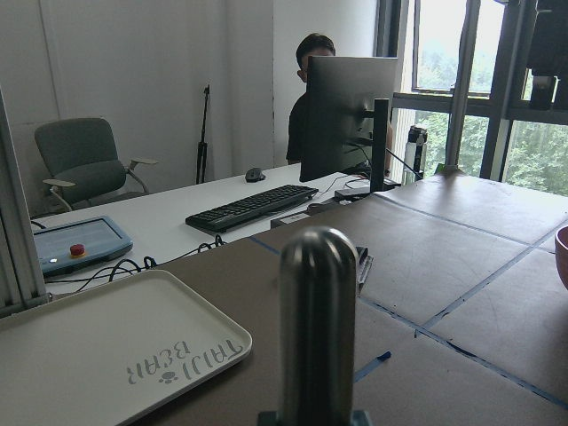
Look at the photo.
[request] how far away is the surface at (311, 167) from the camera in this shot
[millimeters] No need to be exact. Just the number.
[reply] 1108
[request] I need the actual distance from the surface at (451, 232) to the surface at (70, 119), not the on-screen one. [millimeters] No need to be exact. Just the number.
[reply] 2103
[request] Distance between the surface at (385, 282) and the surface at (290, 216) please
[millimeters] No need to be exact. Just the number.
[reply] 432
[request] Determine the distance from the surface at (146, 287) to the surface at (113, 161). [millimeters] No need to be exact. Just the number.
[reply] 1996
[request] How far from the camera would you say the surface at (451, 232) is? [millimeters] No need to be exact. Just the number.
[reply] 867
